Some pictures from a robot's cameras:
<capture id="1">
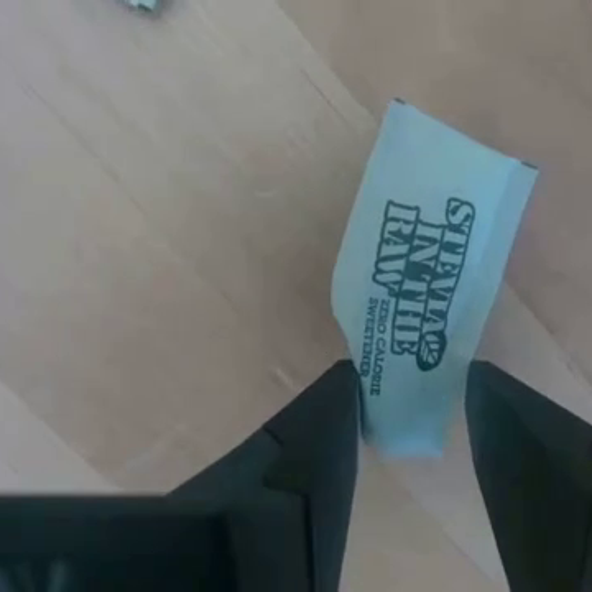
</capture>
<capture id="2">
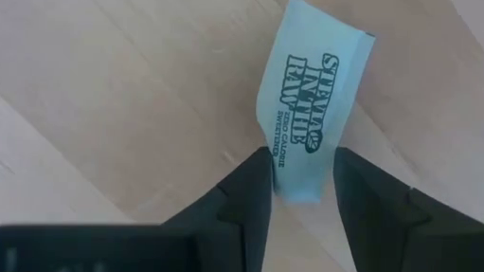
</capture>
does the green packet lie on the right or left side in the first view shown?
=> right
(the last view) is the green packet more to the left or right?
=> right
